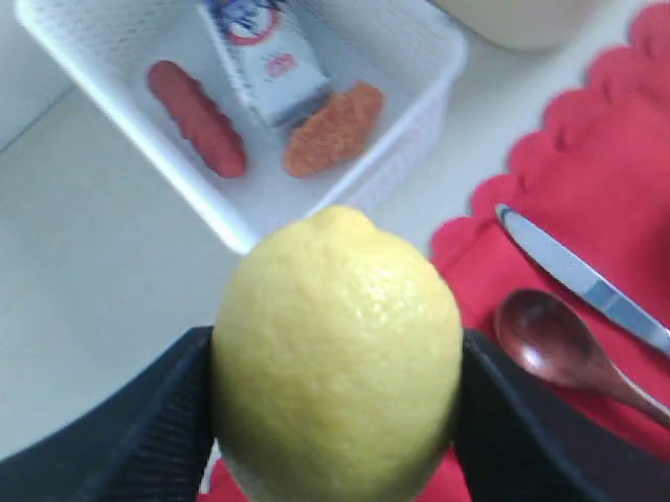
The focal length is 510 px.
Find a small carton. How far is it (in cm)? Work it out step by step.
Position in the image: (262, 59)
Endpoints: (227, 74), (304, 35)
Size in pixels = sqrt((304 - 227)^2 + (74 - 35)^2) = 86 px
True size ≈ 5.0 cm
Depth = focal length * true size / size in pixels = 510 * 5.0 / 86 = 29.7 cm
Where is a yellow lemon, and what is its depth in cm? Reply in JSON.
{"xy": [338, 360], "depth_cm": 9.1}
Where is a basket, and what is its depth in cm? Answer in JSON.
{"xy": [344, 157], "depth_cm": 30.5}
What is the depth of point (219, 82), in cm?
35.3
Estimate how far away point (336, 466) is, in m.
0.09
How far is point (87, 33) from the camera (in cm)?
32.2
